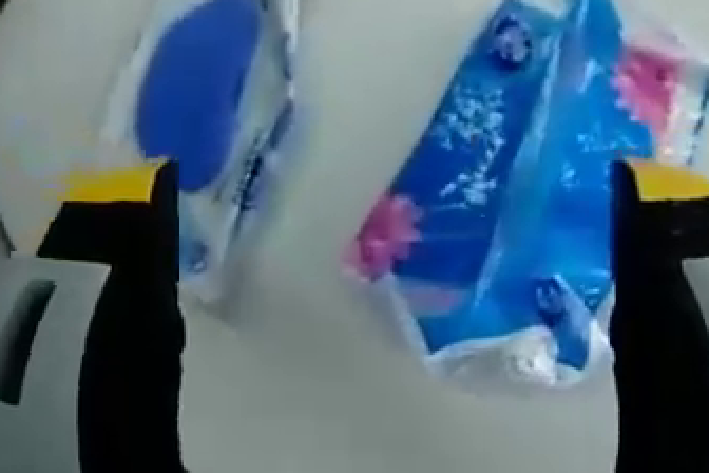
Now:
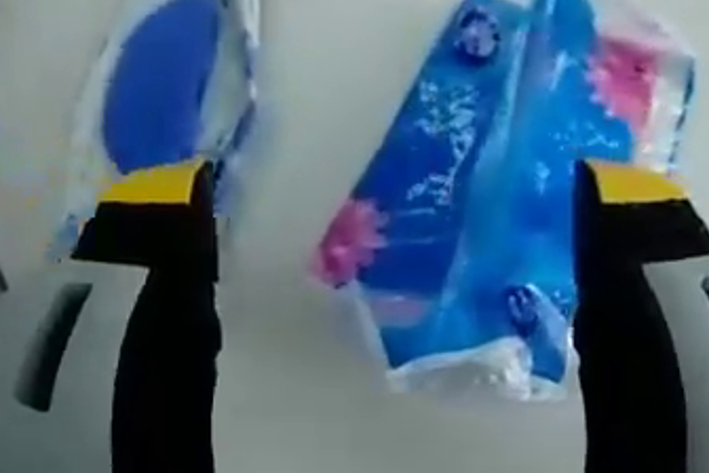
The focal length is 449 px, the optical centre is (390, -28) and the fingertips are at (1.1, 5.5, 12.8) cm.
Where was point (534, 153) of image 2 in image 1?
[563, 154]
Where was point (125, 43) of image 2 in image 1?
[159, 40]
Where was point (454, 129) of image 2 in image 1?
[487, 131]
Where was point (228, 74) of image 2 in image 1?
[266, 74]
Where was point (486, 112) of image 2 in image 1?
[519, 115]
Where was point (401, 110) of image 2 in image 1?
[436, 113]
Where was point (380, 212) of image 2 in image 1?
[416, 206]
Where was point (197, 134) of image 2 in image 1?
[233, 131]
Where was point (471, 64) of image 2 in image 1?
[504, 69]
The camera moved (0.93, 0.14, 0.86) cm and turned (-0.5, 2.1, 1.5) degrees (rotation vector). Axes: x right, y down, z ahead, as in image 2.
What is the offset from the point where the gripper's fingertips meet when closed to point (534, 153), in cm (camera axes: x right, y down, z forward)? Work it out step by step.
Same point in image 1: (563, 154)
Lens distortion: too large to triangulate
Estimated depth ≈ 12.6 cm
Right of the camera ≈ 4.5 cm
Down from the camera ≈ 5.6 cm
Offset = (right, down, depth) - fingertips = (4.5, 5.6, 12.6) - (1.1, 5.5, 12.8) = (3.4, 0.1, -0.2) cm
Between the fingers? maybe
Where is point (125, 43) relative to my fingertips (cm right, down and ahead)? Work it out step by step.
Same point in image 1: (159, 40)
Lens distortion: too large to triangulate
Estimated depth ≈ 22.8 cm
Right of the camera ≈ -15.6 cm
Down from the camera ≈ 4.1 cm
Offset = (right, down, depth) - fingertips = (-15.6, 4.1, 22.8) - (1.1, 5.5, 12.8) = (-16.7, -1.4, 10.0) cm
Between the fingers? no
